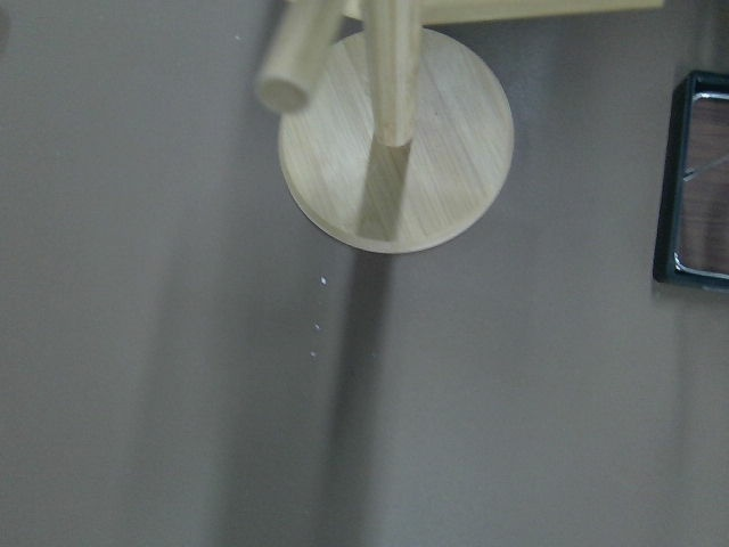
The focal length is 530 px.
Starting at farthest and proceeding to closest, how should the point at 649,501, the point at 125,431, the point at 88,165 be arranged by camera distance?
the point at 88,165 > the point at 125,431 > the point at 649,501

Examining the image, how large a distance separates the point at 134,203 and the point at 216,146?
67 millimetres

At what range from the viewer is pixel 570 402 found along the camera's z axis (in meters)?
0.320

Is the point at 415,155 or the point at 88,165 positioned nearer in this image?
the point at 415,155

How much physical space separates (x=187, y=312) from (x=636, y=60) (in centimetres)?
33.6

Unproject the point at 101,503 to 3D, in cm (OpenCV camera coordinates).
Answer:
(-16.6, 14.6, 33.1)

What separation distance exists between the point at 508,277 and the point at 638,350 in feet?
0.291

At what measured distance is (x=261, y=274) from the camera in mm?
343

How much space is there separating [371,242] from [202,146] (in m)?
0.134

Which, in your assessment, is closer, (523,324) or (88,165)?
(523,324)

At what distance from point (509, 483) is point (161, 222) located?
277 millimetres

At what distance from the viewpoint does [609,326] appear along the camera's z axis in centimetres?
32.4

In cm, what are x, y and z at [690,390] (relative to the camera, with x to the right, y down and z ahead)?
(19.5, 7.1, 31.6)

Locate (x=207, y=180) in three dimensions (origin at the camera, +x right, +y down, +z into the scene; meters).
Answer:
(-0.106, -0.061, 0.353)

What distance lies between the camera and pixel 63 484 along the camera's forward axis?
0.334 meters

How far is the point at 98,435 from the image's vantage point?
336 mm

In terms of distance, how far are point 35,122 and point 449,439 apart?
35.2cm

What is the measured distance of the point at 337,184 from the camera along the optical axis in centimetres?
33.9

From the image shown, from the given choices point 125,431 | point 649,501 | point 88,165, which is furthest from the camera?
point 88,165

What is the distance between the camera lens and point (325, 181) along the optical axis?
340mm

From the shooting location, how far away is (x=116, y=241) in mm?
352

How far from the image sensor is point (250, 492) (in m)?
0.326

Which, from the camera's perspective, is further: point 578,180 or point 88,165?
point 88,165
